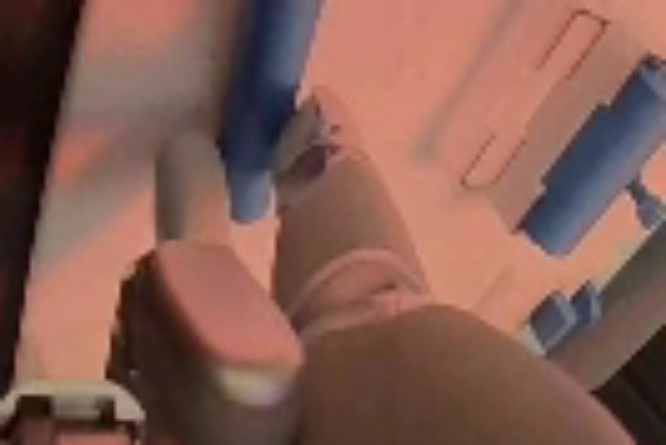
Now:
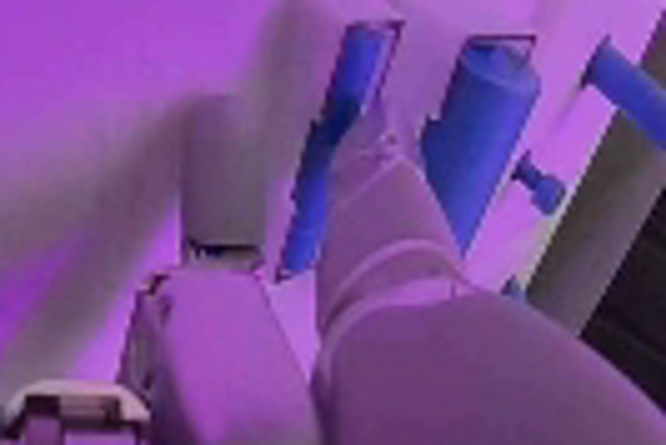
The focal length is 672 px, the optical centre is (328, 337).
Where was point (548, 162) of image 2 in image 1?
[655, 185]
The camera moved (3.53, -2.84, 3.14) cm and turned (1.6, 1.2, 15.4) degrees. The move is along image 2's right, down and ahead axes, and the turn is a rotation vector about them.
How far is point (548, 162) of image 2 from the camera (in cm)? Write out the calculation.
Same point in image 1: (655, 185)
Lens distortion: too large to triangulate
Depth ≈ 28.8 cm
